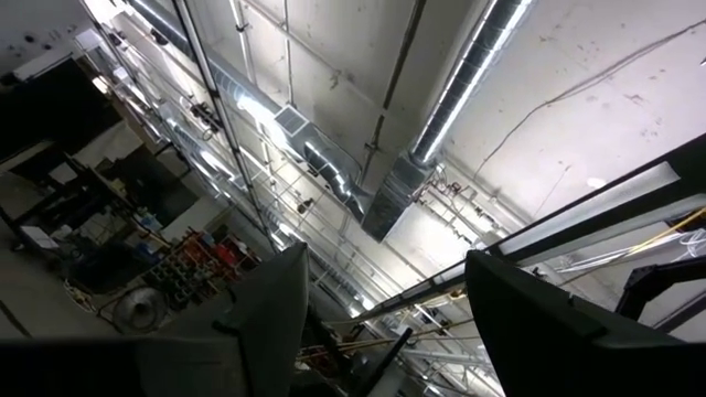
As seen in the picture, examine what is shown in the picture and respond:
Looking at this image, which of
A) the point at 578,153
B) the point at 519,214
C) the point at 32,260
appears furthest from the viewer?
the point at 32,260

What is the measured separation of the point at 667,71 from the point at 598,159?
0.553 meters

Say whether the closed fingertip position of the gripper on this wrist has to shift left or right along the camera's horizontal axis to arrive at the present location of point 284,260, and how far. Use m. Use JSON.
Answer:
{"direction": "left", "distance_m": 0.029}

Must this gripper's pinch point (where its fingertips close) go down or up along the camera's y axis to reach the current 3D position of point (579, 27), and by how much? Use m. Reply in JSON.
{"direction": "up", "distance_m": 0.793}

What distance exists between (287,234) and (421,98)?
3.716 meters

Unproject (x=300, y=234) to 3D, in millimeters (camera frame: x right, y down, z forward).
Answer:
(-852, 500, 5495)

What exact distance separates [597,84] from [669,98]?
0.279m

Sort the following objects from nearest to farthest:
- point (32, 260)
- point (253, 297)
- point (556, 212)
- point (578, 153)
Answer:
point (253, 297)
point (556, 212)
point (578, 153)
point (32, 260)

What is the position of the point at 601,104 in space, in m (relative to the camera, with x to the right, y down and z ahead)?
(1.192, -0.474, 1.718)

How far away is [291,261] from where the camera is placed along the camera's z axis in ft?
0.306

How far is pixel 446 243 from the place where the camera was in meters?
3.464

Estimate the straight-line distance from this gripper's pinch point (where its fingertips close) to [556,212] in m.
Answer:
1.728

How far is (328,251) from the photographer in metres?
5.428

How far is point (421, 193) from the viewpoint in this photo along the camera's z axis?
3222 mm

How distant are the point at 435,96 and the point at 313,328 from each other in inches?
69.51

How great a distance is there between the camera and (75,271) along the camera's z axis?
343.6 centimetres

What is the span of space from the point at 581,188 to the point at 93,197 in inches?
172.04

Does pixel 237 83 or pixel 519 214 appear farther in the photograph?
pixel 237 83

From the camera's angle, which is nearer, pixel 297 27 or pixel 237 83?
pixel 297 27

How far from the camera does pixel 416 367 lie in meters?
5.011

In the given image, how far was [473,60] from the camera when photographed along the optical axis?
5.698ft

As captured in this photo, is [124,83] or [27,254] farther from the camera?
[124,83]

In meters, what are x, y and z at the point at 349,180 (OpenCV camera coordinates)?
(-0.075, -0.229, 3.820)

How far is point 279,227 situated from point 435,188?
10.660 ft

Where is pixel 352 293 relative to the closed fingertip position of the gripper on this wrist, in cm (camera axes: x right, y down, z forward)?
(-6.4, 131.9, 508.5)

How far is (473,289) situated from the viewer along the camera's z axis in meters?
0.099

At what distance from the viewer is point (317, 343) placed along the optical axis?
1.270 m
